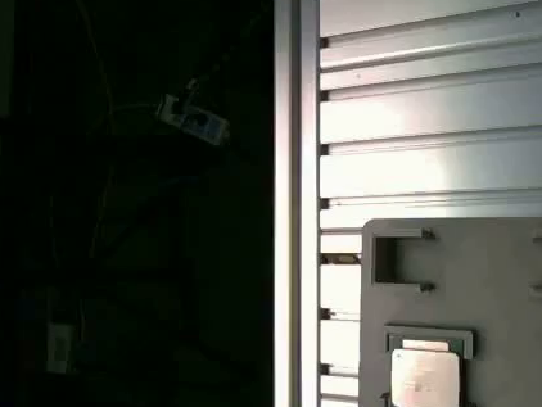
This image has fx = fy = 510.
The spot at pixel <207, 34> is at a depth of 51.8 inches.
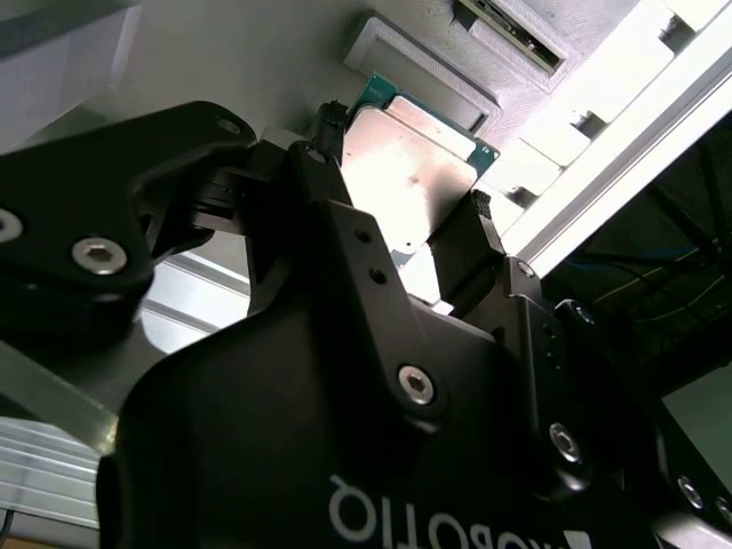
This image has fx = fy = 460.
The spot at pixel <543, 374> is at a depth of 3.5 inches.
